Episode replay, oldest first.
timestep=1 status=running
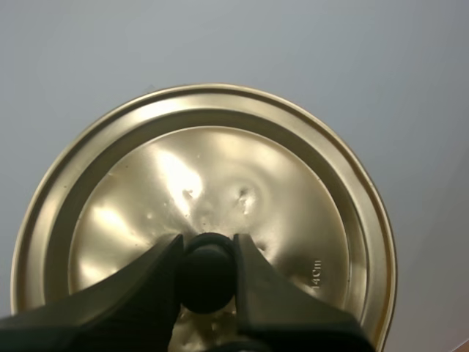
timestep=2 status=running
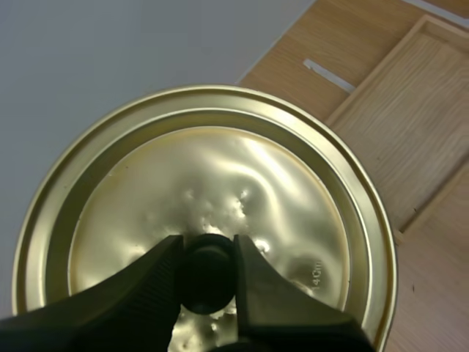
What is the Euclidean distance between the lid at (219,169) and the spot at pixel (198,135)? Best guess: 2.0 cm.
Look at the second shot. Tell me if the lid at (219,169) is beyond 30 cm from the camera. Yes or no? no
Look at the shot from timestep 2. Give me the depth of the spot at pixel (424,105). 35.8 cm, roughly.
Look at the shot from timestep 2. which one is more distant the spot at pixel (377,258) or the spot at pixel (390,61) The spot at pixel (390,61) is more distant.
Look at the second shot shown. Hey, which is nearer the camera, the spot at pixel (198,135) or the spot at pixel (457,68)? The spot at pixel (198,135) is in front.
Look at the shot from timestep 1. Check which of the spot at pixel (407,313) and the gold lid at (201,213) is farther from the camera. The more distant is the spot at pixel (407,313).
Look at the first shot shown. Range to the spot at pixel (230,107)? The camera is 13.7 cm from the spot at pixel (230,107).
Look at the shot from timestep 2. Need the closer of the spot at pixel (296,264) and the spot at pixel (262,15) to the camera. The spot at pixel (296,264), by the look of it.
